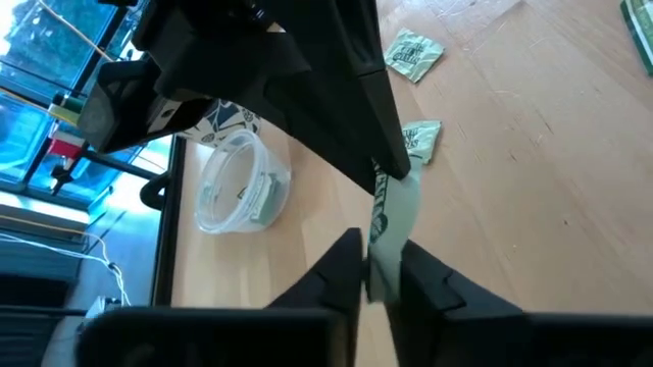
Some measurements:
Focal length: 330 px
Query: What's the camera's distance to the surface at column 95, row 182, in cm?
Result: Approx. 400.3 centimeters
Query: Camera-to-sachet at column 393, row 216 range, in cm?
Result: Approx. 9.7 centimeters
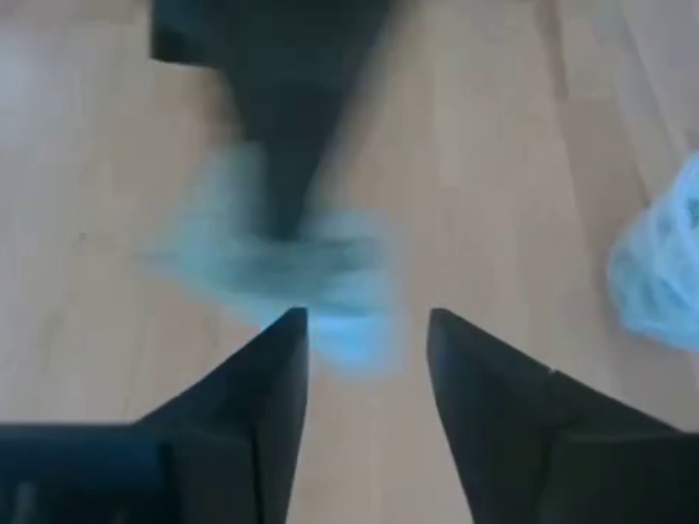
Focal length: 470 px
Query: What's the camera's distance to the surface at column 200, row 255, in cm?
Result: Approx. 28.9 centimeters
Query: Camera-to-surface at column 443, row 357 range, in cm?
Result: Approx. 9.5 centimeters
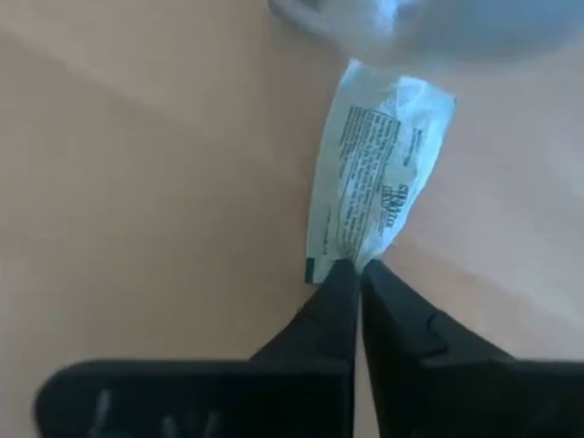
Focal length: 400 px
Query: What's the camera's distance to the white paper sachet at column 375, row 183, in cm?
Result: Approx. 10.4 centimeters
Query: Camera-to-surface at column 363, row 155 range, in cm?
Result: Approx. 10.4 centimeters
